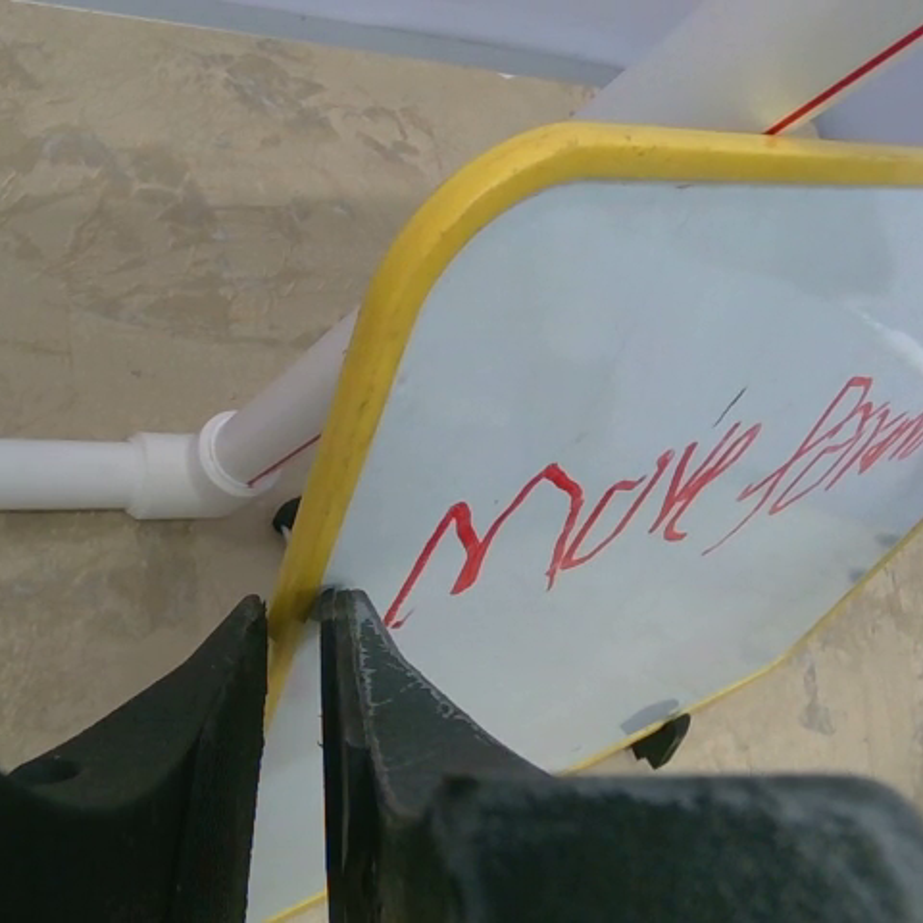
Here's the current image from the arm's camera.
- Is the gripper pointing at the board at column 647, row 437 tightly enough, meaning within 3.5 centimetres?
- no
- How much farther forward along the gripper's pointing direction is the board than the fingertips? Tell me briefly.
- 3.7 centimetres in the pointing direction.
